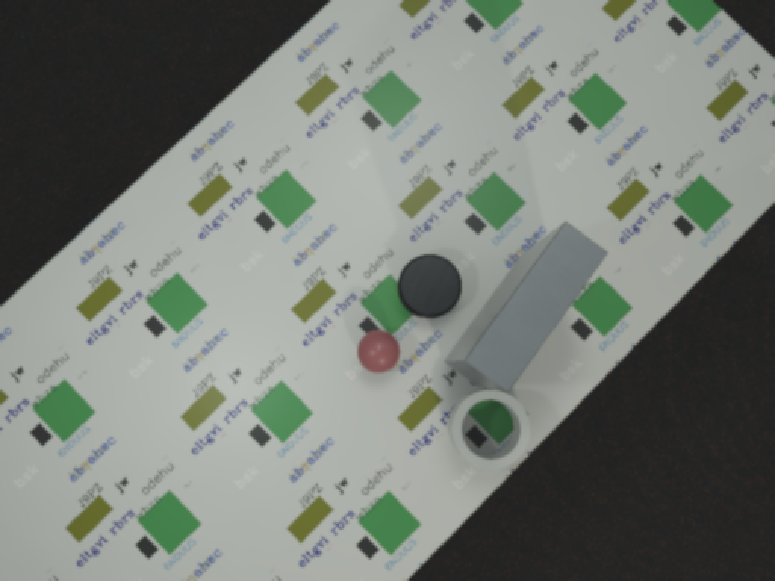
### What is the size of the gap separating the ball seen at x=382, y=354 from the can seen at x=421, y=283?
approx. 1.6 in

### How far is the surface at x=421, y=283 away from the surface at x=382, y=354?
approx. 4.3 in

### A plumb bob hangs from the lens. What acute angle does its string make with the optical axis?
approx. 6°

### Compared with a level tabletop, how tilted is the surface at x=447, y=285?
approx. 0°

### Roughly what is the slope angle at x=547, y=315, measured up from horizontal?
approx. 0°

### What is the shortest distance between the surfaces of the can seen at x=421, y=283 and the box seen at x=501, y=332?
approx. 1.3 in

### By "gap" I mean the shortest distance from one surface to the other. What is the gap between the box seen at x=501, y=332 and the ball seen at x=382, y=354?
approx. 2.4 in

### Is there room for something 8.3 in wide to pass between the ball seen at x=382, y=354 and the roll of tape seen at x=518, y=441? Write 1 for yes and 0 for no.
0

